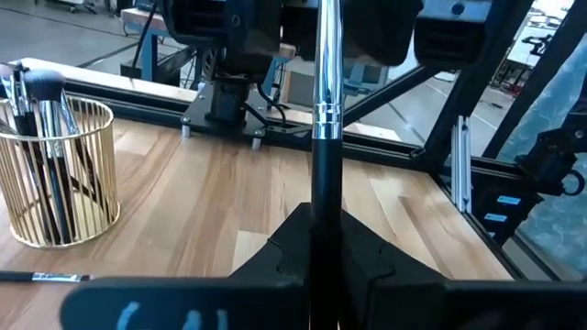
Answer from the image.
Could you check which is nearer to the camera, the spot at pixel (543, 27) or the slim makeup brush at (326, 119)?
The slim makeup brush at (326, 119)
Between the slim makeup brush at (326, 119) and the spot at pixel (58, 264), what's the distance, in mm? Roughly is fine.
261 mm
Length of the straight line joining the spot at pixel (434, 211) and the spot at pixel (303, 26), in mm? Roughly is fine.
350 mm
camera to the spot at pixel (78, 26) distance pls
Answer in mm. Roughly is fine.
3687 mm
